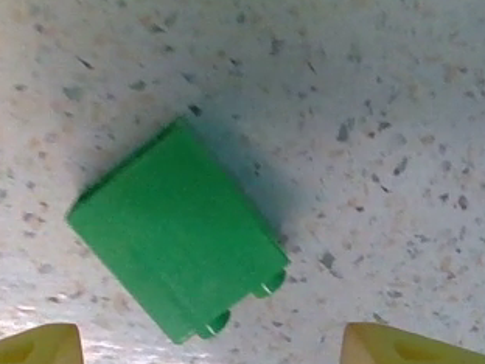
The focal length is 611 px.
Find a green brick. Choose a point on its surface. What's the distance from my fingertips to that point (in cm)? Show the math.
Where the fingertips would meet: pixel (211, 355), depth ≈ 9.3 cm
Green brick: pixel (177, 251), depth ≈ 12.9 cm
Ahead = object depth - fingertip depth = 12.9 - 9.3 = 3.6 cm
Right of the fingertips ≈ -0.7 cm
Down from the fingertips ≈ -0.9 cm
Straight-line distance = √(ahead² + right² + down²) = √(3.6² + (-0.7)² + (-0.9)²) = 3.8 cm
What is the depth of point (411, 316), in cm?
15.0
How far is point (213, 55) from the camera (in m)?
0.137
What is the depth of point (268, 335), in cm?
15.0
